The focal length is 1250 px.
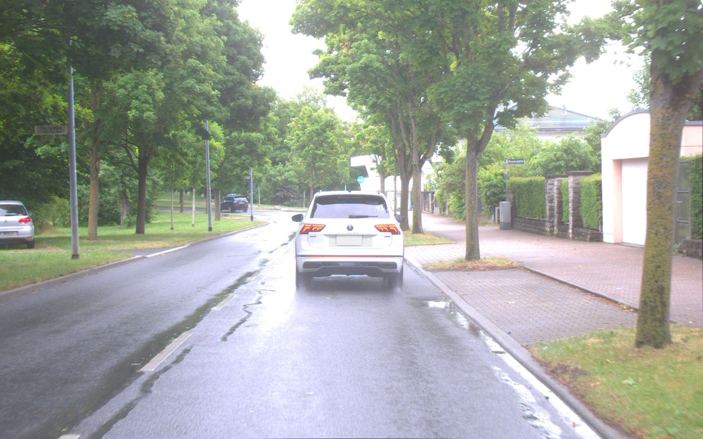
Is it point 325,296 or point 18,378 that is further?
point 325,296

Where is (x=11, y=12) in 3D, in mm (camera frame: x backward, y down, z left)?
(-23992, -3859, 6464)

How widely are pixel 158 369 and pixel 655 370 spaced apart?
4174 millimetres

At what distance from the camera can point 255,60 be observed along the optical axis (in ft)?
165

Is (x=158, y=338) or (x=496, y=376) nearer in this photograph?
(x=496, y=376)

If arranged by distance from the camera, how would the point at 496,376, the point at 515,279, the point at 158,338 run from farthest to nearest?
the point at 515,279
the point at 158,338
the point at 496,376

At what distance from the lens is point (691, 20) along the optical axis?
1039 cm

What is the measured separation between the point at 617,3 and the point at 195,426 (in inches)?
686

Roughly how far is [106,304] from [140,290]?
2473 millimetres

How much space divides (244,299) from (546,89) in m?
9.91

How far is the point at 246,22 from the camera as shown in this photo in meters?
51.2

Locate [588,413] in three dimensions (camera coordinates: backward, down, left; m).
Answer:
(-8.84, 1.39, -1.69)

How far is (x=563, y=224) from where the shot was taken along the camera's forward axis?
1708 inches

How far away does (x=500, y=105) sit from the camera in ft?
84.0

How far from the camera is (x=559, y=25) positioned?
24514mm

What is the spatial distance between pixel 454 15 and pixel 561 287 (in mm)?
7813

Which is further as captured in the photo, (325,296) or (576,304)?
(325,296)

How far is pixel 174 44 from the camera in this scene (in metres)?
23.0

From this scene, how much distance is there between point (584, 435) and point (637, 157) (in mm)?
26567

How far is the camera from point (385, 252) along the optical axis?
19828mm

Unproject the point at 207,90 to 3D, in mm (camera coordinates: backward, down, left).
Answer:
(-39659, -3927, 4474)

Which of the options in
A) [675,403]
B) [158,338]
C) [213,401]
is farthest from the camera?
[158,338]

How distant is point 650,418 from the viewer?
8.22 meters
